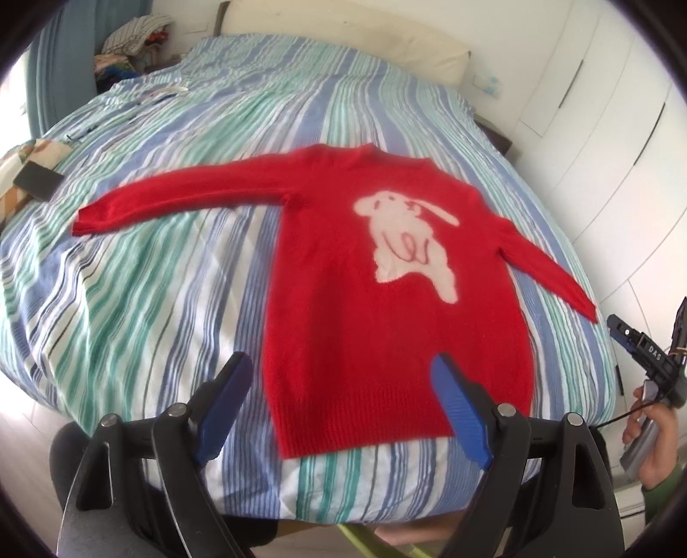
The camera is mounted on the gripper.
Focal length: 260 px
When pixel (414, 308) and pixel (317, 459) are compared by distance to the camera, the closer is pixel (317, 459).
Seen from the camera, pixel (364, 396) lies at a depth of 8.4 in.
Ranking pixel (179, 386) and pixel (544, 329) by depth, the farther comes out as pixel (544, 329).
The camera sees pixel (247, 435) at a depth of 6.8 in.
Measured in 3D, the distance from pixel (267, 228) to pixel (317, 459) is 9.9 in.
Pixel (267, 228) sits 11.9 in from the camera.
